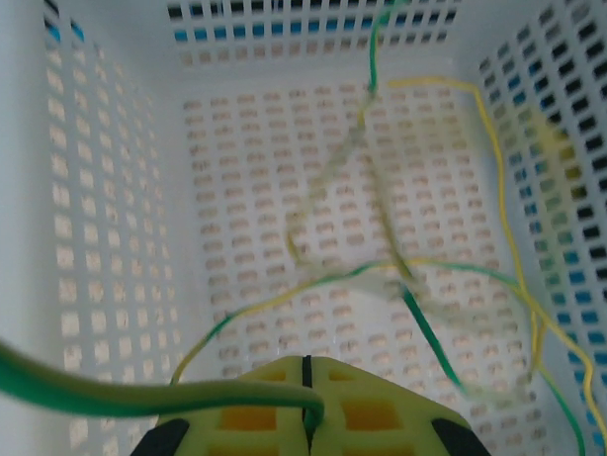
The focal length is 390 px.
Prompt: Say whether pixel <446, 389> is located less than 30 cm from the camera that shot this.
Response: Yep

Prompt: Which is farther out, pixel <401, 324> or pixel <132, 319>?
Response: pixel <401, 324>

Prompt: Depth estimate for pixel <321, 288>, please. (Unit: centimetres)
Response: Its depth is about 21.1 cm.

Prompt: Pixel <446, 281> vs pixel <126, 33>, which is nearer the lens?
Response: Looks like pixel <126, 33>.

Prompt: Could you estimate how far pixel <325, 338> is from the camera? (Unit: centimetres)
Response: 20.5 cm or so.

